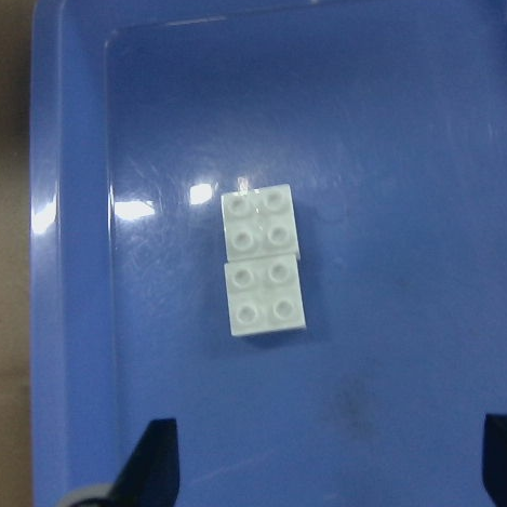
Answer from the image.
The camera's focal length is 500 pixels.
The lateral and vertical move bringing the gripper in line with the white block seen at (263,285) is 2 centimetres left and 4 centimetres up.
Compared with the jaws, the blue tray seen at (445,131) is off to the right.
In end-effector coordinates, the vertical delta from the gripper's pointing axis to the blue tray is 11 centimetres up.
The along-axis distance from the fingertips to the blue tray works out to 10 centimetres.
